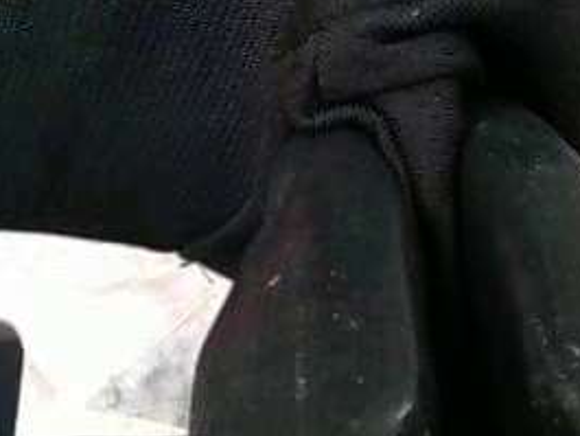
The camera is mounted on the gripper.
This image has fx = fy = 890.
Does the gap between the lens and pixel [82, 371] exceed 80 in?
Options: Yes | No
No
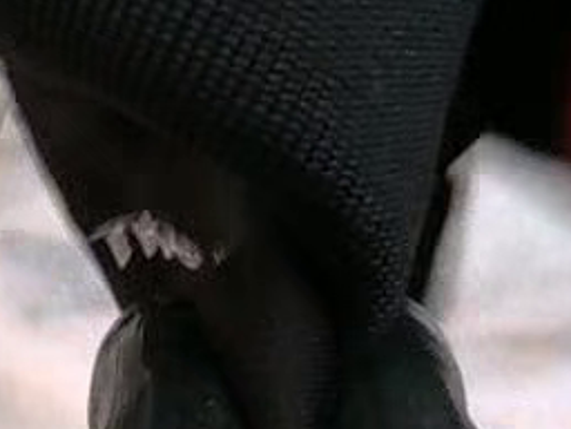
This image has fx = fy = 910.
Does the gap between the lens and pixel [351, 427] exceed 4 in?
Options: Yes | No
No
